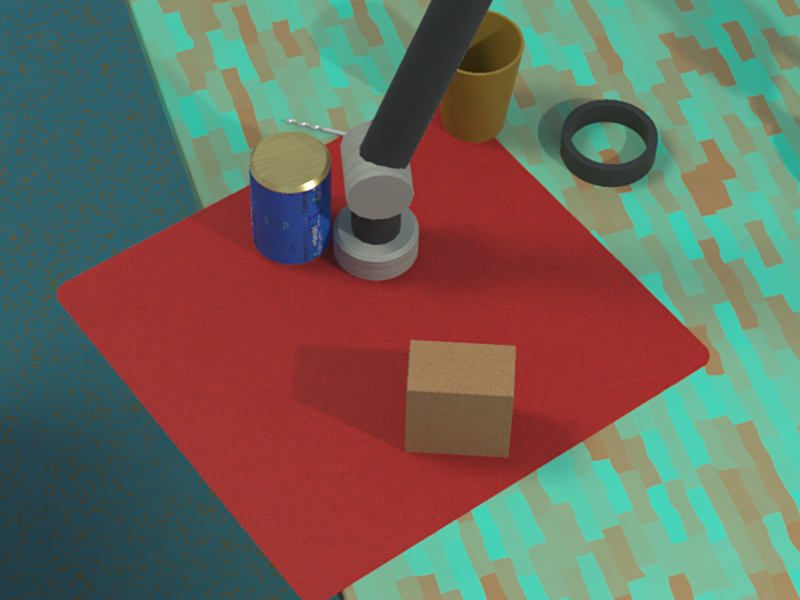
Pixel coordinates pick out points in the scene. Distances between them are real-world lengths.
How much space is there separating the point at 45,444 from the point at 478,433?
1.077 metres

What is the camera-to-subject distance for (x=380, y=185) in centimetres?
206.0

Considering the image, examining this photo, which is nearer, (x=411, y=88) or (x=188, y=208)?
(x=411, y=88)

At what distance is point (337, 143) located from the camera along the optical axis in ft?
7.424

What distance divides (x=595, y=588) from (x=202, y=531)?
1007mm

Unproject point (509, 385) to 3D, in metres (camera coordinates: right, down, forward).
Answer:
(0.092, 0.072, 1.973)

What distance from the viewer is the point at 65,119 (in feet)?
10.823

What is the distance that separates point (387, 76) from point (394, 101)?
317mm

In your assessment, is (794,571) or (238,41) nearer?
(794,571)

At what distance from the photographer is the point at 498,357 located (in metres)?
1.991

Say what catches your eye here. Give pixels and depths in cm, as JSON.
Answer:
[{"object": "cup", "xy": [484, 81], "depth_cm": 218.2}]

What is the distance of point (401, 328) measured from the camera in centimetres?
212.5

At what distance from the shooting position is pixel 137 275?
2.158 m

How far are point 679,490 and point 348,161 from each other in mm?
410

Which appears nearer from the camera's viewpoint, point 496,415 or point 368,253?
point 496,415

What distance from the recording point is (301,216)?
2111 mm

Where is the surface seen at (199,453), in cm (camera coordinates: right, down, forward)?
(-17.4, 13.3, 203.6)

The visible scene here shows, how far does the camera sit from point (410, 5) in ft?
7.813
